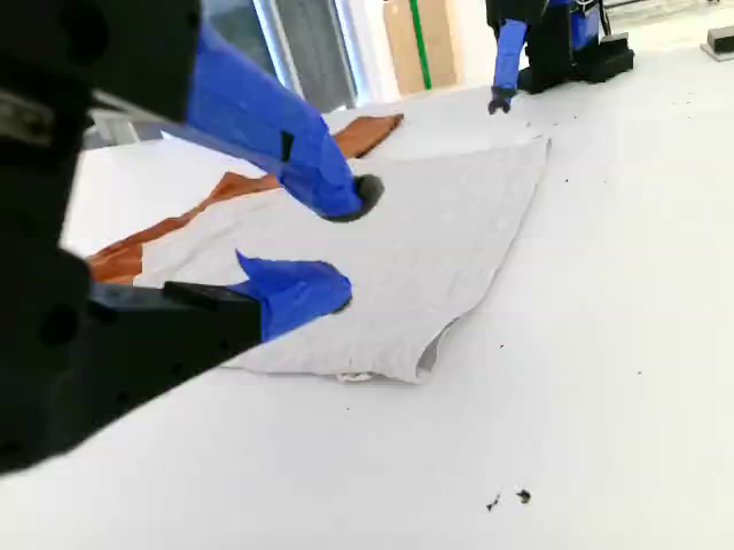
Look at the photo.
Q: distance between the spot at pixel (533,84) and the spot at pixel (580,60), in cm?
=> around 5.4 centimetres
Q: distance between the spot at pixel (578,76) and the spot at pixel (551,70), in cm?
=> around 3.0 centimetres
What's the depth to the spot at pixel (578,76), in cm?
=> around 57.0 centimetres
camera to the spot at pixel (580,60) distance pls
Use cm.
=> around 56.9 centimetres
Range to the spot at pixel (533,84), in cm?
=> around 58.2 centimetres
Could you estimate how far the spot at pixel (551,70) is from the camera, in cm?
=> around 57.5 centimetres
